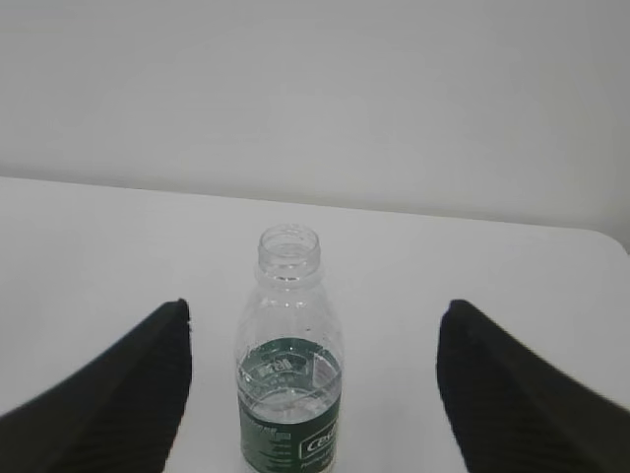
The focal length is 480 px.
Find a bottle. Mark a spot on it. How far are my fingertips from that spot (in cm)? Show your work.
Where the fingertips would meet: at (312, 320), depth ≈ 12.1 cm
Bottle: at (289, 344), depth ≈ 24.6 cm
Forward = object depth - fingertip depth = 24.6 - 12.1 = 12.5 cm
Right of the fingertips ≈ -1.3 cm
Down from the fingertips ≈ 3.8 cm
Distance = √(forward² + right² + down²) = √(12.5² + (-1.3)² + 3.8²) = 13.1 cm
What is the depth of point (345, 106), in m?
0.506
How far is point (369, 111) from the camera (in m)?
0.505
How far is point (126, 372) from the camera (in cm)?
8.4
